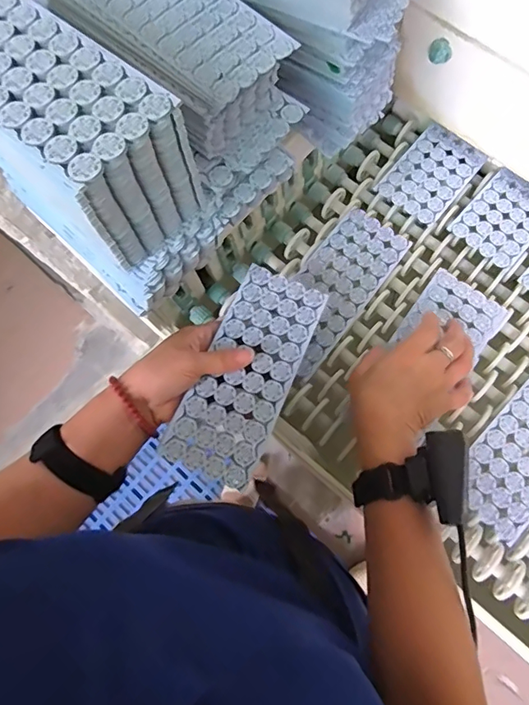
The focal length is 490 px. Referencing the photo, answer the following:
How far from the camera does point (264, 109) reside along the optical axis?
399 mm

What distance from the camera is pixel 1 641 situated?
0.736ft

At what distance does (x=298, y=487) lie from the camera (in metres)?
1.409

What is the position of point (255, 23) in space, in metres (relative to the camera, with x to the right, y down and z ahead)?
(-0.006, -0.256, 0.367)

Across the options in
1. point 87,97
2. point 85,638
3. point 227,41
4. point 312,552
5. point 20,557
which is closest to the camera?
point 85,638

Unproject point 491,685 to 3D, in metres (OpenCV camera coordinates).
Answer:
(0.570, 0.825, 1.237)

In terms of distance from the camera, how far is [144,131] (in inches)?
11.28

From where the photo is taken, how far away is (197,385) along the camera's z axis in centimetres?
45.3

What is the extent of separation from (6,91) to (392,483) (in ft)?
1.259

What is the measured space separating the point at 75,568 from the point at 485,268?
49.0 cm

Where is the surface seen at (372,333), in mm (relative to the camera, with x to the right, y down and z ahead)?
(119, -22, 528)

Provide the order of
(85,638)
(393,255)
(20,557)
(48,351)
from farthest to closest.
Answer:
(48,351), (393,255), (20,557), (85,638)

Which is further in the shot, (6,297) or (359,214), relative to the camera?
(6,297)

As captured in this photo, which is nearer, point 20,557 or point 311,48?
point 20,557

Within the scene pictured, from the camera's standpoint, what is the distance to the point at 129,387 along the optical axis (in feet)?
1.414

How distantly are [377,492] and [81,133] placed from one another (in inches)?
13.21

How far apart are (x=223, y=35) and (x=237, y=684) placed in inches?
16.06

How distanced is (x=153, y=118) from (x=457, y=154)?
42.8 centimetres

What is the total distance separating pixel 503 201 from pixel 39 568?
22.20 inches

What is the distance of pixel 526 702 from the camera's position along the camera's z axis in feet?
4.030

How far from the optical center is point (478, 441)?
48.3 centimetres

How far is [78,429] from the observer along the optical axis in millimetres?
426

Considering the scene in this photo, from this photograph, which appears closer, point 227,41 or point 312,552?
point 227,41
